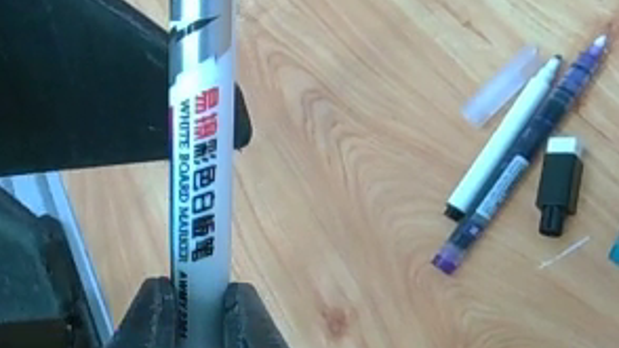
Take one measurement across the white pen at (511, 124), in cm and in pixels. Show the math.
Real size ≈ 8.4 cm
Endpoints: (450, 215), (559, 55)
Size in the image = √((559 − 450)² + (215 − 55)²) = 194 px
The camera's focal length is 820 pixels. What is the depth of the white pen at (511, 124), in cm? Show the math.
Depth = focal length × real size ÷ size in the image = 820 × 8.4 ÷ 194 = 35.5 cm
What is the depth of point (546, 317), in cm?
31.7
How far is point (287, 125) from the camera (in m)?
0.446
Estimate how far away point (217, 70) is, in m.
0.125
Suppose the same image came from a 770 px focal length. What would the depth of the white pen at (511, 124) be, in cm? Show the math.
Depth = focal length × real size ÷ size in the image = 770 × 8.4 ÷ 194 = 33.3 cm
